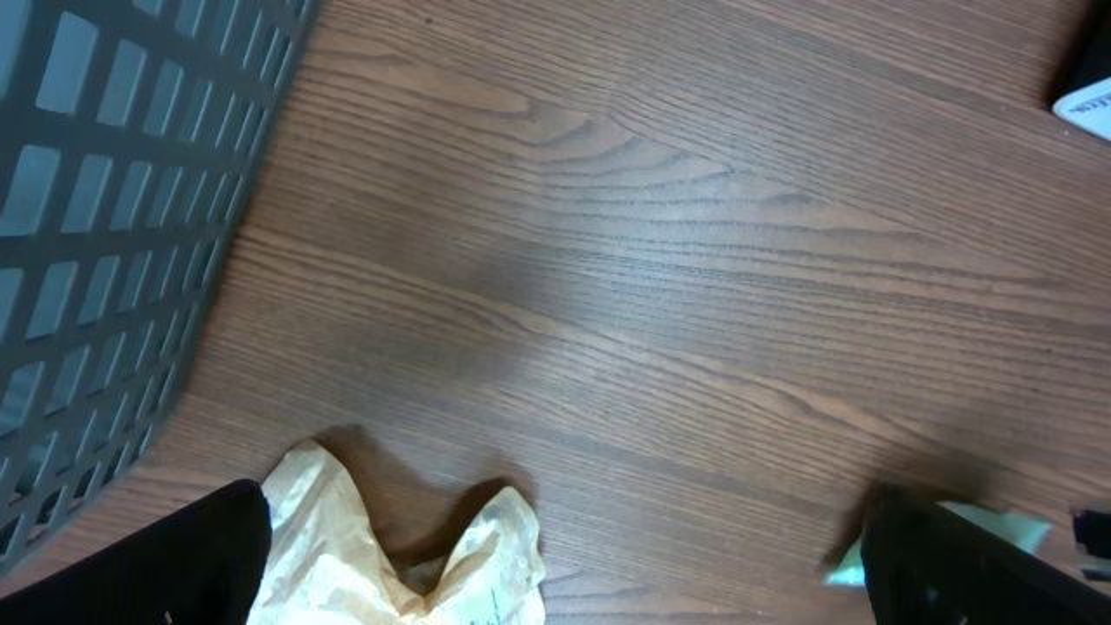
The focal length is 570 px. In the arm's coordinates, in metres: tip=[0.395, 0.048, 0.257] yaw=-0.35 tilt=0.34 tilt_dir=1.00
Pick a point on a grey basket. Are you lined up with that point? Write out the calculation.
Grey basket: pixel (144, 80)
Where the gripper would land: (526, 316)
Error right in the image ≈ -0.128 m
Error up in the image ≈ 0.098 m
Image right, in the arm's axes = (cos(yaw), sin(yaw)) = (cos(-0.35), sin(-0.35)) = (0.939, -0.343)
Image up, in the arm's axes = (-sin(yaw), cos(yaw)) = (0.343, 0.939)
Move = error right × image right + error up × image up = -0.128 × (0.939, -0.343) + 0.098 × (0.343, 0.939) = (-0.087, 0.136) m
Goal = tip + move = (0.395, 0.048) + (-0.087, 0.136) = (0.308, 0.184) m
Length of the move = √((-0.087)² + 0.136²) = 0.161 m
Lined up (within 0.02 m)? 0.161 ≥ 0.02, so no
